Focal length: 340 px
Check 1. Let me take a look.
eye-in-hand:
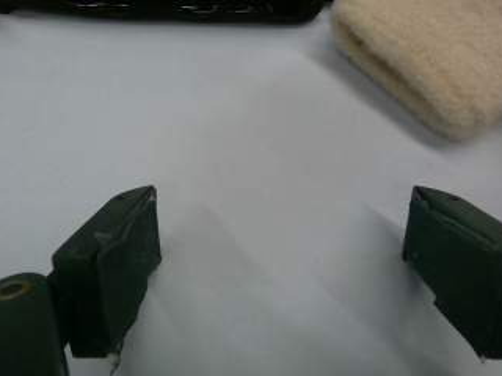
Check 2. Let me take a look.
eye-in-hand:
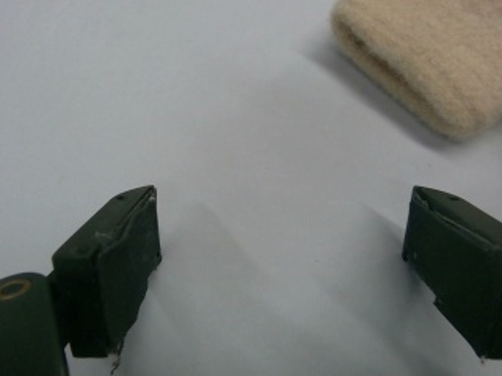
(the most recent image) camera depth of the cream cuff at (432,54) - 11.8 cm
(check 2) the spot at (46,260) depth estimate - 10.7 cm
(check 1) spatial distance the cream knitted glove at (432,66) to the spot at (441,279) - 7.6 cm
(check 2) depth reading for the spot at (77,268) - 5.9 cm
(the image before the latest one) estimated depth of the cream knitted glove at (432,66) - 11.6 cm
